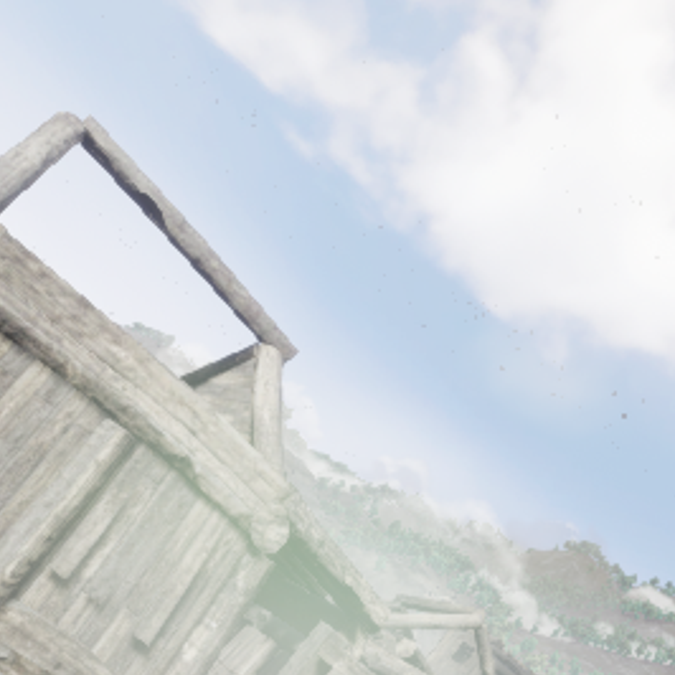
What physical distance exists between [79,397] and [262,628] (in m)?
11.3

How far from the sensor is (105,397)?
9450 mm

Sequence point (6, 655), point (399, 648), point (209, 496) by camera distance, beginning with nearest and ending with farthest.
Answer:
point (6, 655) → point (209, 496) → point (399, 648)

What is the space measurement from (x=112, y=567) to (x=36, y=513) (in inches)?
40.2

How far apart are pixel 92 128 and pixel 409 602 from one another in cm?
1928

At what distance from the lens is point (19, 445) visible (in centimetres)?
907

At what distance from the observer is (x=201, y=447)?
9997 millimetres

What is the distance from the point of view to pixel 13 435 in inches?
356

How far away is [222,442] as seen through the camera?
10161mm

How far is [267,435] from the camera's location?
11.8m

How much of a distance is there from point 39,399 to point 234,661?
16.4 metres

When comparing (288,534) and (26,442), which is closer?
(26,442)

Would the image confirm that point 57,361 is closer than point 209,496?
Yes

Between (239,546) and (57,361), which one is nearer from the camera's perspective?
(57,361)

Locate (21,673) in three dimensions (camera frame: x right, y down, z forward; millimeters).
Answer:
(-3236, 3597, 8951)

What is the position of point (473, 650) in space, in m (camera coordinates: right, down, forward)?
(7.22, 16.69, 40.87)

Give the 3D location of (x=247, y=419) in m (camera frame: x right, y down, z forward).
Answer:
(-1.31, 1.38, 13.16)

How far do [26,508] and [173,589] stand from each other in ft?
6.05

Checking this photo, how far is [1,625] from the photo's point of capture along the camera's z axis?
8.87m

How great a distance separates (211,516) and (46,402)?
2255mm

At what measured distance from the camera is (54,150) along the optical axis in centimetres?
1244

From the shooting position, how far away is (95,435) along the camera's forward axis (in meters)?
9.42

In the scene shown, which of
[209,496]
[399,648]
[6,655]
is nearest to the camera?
[6,655]
